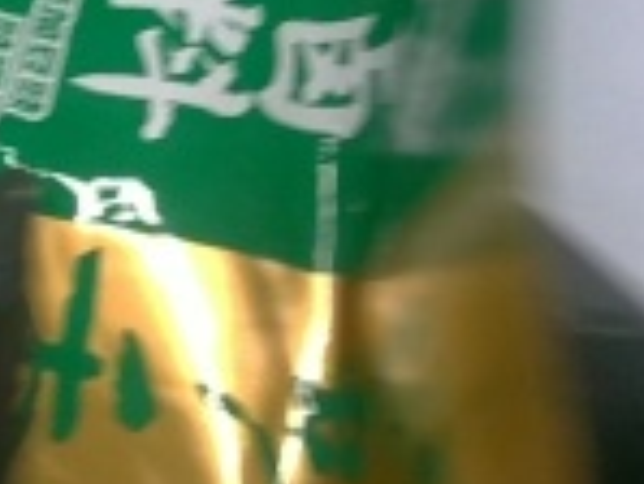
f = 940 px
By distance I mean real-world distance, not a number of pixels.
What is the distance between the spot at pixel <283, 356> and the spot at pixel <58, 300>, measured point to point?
Around 31 mm, point to point.
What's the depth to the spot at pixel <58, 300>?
Looks like 124 mm.
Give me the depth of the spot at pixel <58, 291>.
It's about 125 mm away.
